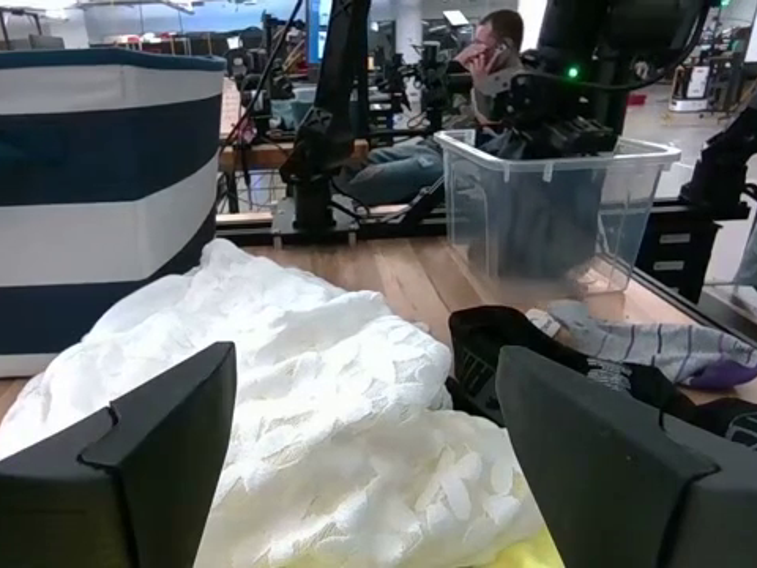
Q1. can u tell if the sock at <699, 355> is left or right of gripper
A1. Right.

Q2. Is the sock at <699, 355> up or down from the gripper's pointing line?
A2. Down.

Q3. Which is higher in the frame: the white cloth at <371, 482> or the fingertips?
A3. The fingertips.

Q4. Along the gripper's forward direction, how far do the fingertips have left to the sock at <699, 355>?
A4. 10.4 in.

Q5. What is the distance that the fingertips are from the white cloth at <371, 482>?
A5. 5.1 in.

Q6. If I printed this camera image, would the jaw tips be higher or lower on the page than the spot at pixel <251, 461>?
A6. Higher.

